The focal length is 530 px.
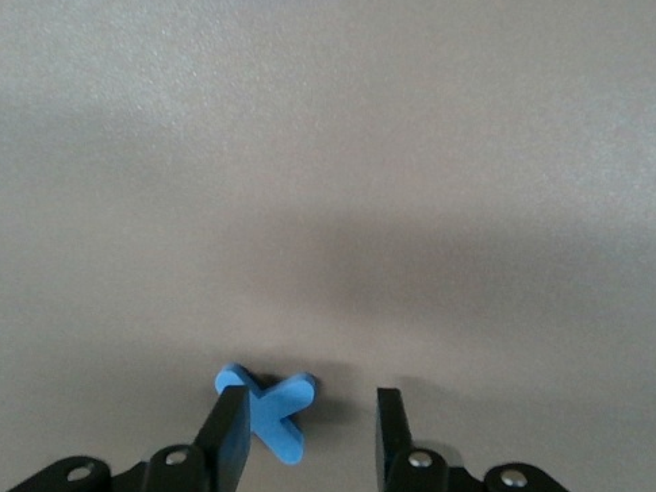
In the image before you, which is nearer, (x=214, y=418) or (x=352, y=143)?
(x=214, y=418)

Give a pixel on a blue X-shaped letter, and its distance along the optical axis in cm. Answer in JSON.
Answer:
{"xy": [271, 411], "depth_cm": 16.8}

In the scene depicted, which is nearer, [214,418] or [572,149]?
[214,418]

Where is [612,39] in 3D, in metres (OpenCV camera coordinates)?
(0.087, -0.063, 0.155)

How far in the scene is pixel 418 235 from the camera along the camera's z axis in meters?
0.166

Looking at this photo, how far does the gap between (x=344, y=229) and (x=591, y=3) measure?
102 mm

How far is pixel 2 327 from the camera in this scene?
17.4 centimetres

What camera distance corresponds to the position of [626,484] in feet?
0.584

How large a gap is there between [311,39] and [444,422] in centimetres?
13.1

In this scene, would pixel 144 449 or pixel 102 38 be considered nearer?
pixel 102 38

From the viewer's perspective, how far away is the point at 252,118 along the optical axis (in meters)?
0.162

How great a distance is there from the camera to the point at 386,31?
156mm

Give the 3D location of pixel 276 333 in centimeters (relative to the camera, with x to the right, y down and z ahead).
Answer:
(-1.7, 2.8, 17.2)

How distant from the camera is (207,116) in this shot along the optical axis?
0.531 feet

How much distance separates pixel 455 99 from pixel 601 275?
7.4cm

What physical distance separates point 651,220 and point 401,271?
0.268 feet

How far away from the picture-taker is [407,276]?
16.8cm

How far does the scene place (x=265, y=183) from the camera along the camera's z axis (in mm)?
165
